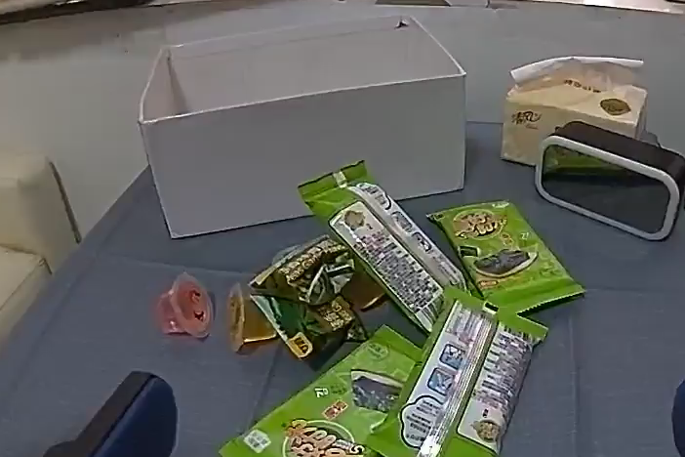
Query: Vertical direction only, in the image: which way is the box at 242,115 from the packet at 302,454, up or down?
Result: up
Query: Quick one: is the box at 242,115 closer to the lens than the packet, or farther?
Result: farther
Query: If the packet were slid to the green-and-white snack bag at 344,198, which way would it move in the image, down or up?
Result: up
